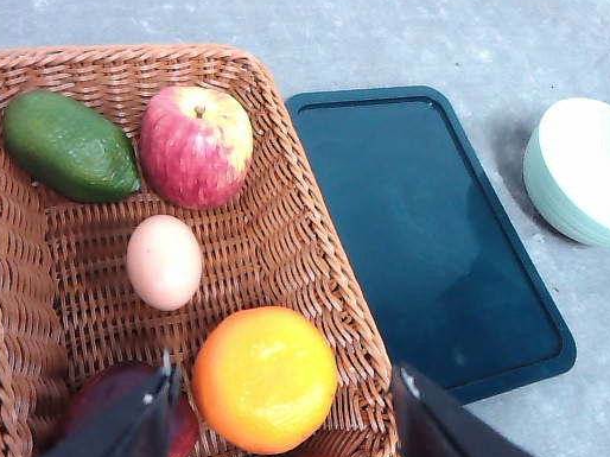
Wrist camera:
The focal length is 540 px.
If you stood opposite the camera facing the lens, which side is the apple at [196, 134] on, right or left?
Right
Which arrow key, left or right, moves a cursor on this image from the egg at [164, 259] toward the green avocado-like fruit at [64, 143]?
Left
If the green avocado-like fruit at [64, 143] is the target, which direction of camera turn would correct the aim, right or left?
Left
If the apple were nudged toward the picture's centre line, which way would it travel, left or right?
Right
